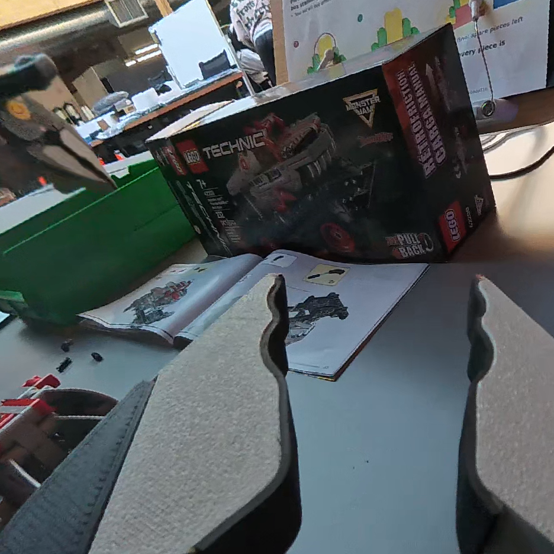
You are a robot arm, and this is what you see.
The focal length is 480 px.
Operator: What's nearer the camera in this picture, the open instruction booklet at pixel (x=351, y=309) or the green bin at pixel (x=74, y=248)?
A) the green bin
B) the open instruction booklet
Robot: B
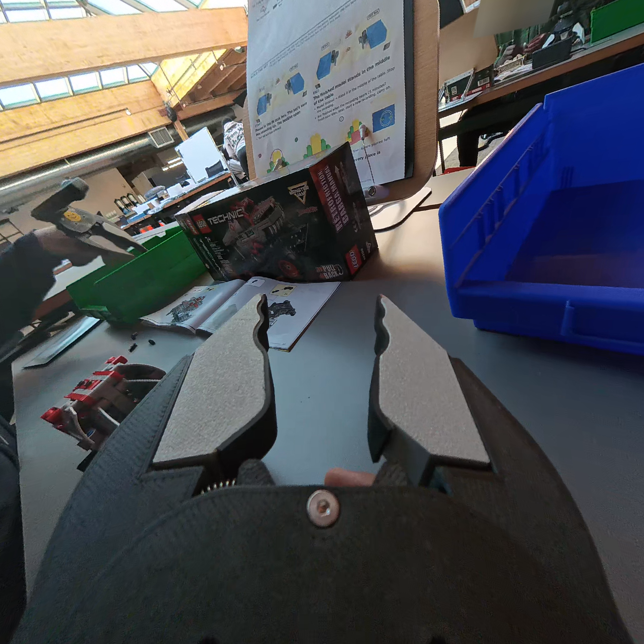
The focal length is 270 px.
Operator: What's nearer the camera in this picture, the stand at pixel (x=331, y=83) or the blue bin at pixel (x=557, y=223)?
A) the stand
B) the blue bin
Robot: B
